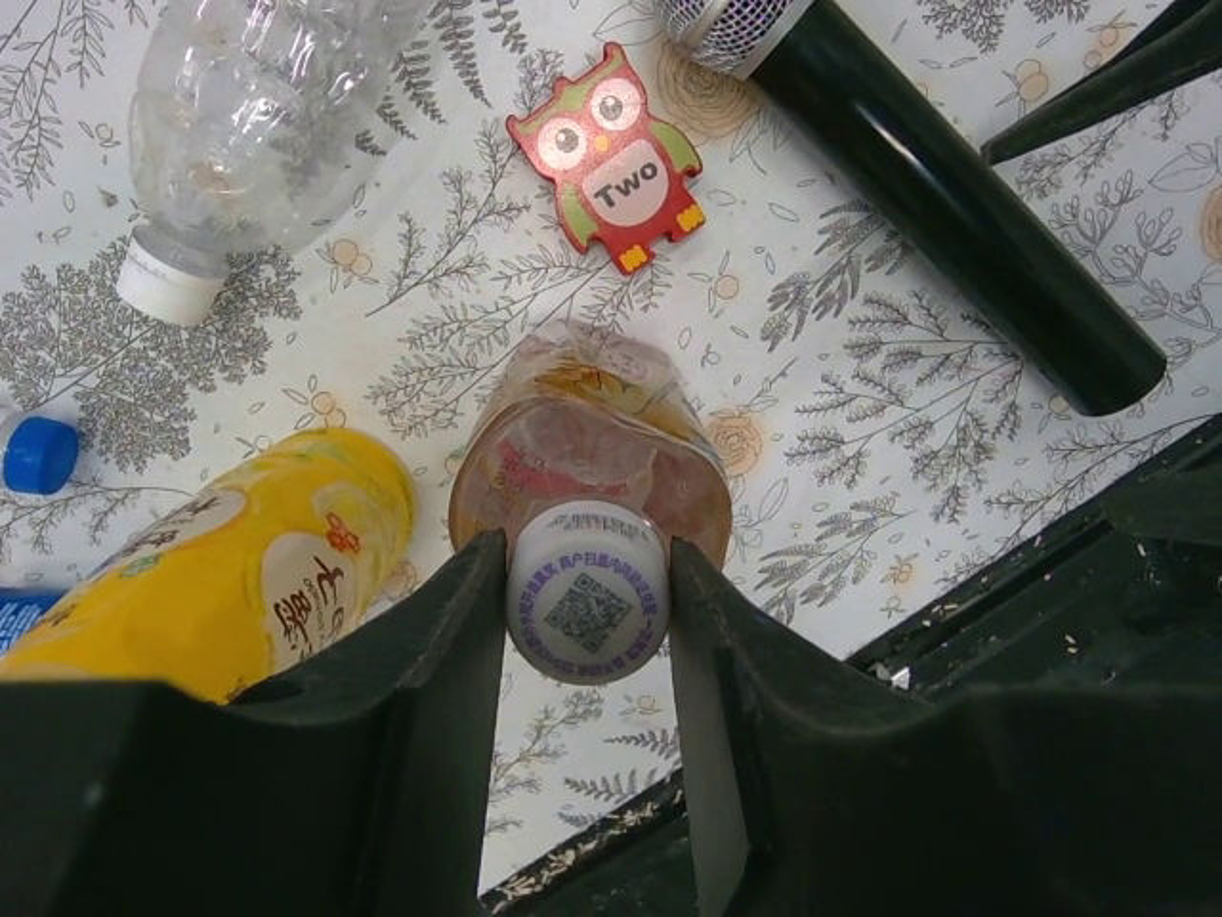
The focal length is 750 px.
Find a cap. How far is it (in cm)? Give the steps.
Position in the image: (587, 593)
Opposite edges: (588, 501), (588, 682)
Size in pixels = 682 - 501 = 181 px
Actual size ≈ 3.4 cm
Depth = focal length · actual size / size in pixels = 750 · 3.4 / 181 = 14.1 cm
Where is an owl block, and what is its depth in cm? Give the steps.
Position in the image: (617, 163)
Opposite edges: (555, 86), (661, 236)
Size in pixels = √((661 - 555)² + (236 - 86)²) = 184 px
Actual size ≈ 6.3 cm
Depth = focal length · actual size / size in pixels = 750 · 6.3 / 184 = 25.7 cm
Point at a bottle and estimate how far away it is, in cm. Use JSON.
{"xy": [592, 463], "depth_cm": 16.0}
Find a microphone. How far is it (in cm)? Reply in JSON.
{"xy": [799, 48], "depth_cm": 23.7}
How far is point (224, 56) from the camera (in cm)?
22.7
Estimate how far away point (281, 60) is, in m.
0.230
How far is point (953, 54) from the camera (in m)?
0.274
